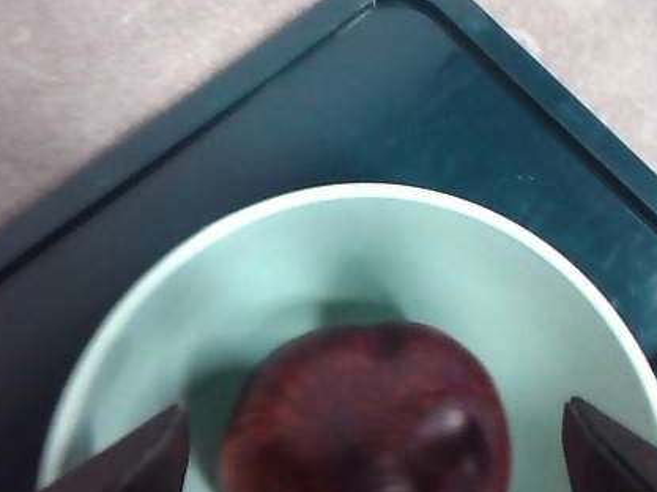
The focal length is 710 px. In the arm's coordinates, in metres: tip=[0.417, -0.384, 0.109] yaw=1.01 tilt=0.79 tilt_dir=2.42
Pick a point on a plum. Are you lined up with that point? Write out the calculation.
Plum: at (369, 462)
Where the gripper would land, going straight down: (374, 434)
Offset right in the image: about -0.001 m
Offset up in the image: about -0.006 m
Image right, in the arm's axes = (cos(yaw), sin(yaw)) = (cos(1.01), sin(1.01)) = (0.532, 0.847)
Image up, in the arm's axes = (-sin(yaw), cos(yaw)) = (-0.847, 0.532)
Move = offset right * image right + offset up * image up = -0.001 * (0.532, 0.847) + (-0.006) * (-0.847, 0.532) = (0.005, -0.004) m
Target = tip + move = (0.417, -0.384) + (0.005, -0.004) = (0.422, -0.388) m
Distance to move = sqrt(0.005^2 + (-0.004)^2) = 0.006 m
Lined up (within 0.02 m)? 0.006 < 0.02, so yes
